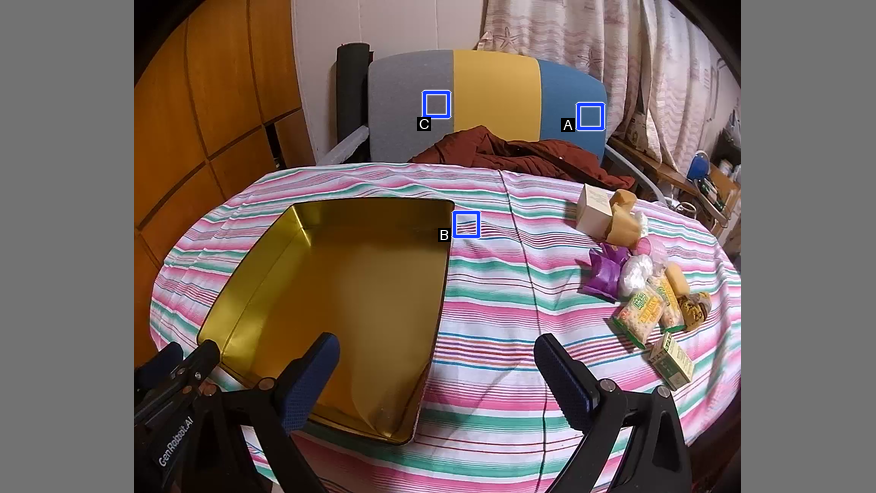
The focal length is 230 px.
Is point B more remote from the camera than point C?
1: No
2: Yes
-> 1
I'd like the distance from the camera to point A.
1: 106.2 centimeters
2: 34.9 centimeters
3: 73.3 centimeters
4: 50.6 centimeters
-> 3
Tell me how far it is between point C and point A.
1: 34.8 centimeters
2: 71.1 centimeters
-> 2
